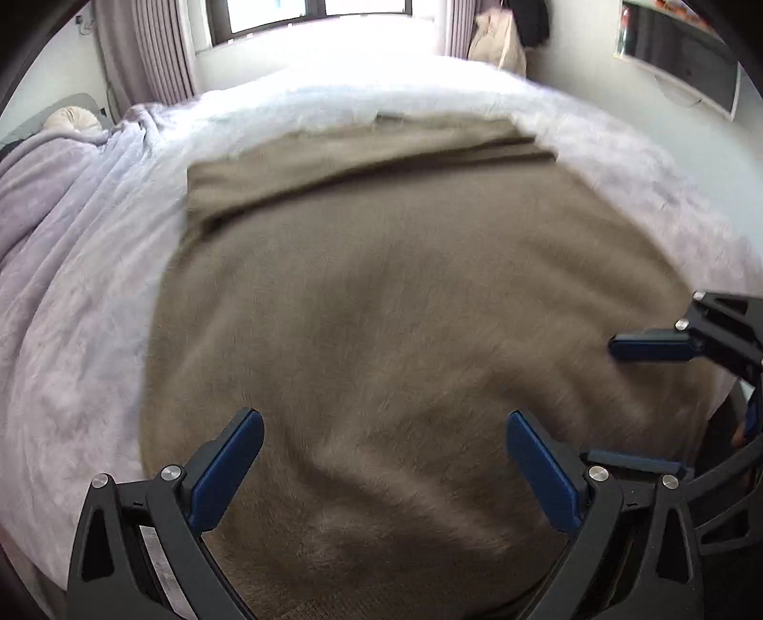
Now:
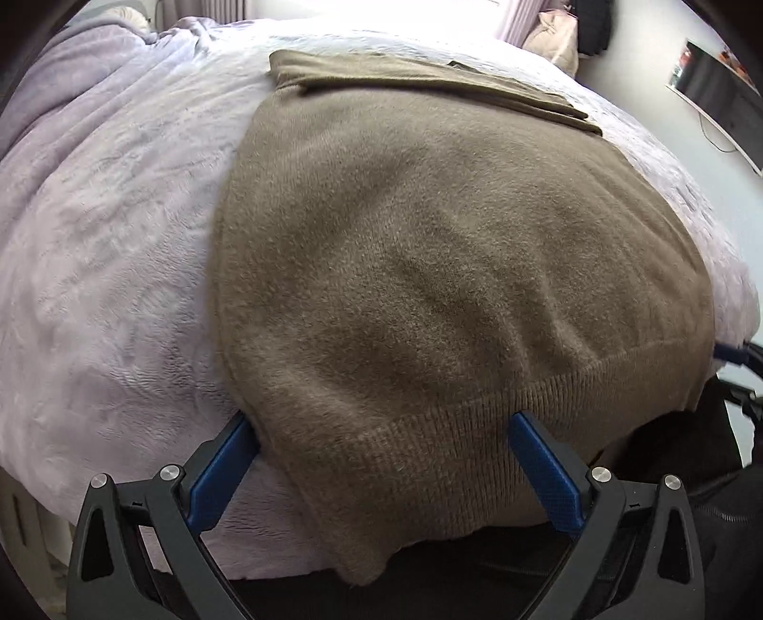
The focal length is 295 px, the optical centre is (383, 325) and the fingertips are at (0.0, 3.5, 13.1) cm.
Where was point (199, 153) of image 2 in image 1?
[120, 361]
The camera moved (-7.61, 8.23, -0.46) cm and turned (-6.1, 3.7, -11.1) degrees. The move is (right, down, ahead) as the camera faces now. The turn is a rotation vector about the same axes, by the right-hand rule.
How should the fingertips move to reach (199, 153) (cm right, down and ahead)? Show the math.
Same point in image 1: (120, 361)
Lens distortion: too large to triangulate
Estimated depth: about 13.7 cm
Right of the camera: about -11.8 cm
Down from the camera: about -11.0 cm
From the fingertips = (right, down, depth) - fingertips = (-11.8, -11.0, 13.7) - (0.0, 3.5, 13.1) = (-11.8, -14.5, 0.6) cm
Between the fingers? no
